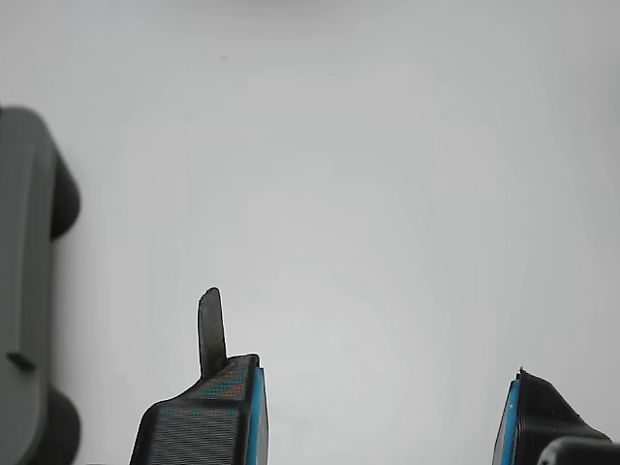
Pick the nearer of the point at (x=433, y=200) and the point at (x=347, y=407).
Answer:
point at (x=347, y=407)
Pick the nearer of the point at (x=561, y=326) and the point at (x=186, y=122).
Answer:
point at (x=561, y=326)
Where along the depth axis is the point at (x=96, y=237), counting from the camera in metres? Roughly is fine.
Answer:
0.31
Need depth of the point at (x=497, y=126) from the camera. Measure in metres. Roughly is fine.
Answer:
0.34
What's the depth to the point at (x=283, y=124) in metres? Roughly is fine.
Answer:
0.34
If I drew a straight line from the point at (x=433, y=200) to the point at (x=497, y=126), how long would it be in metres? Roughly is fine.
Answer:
0.06
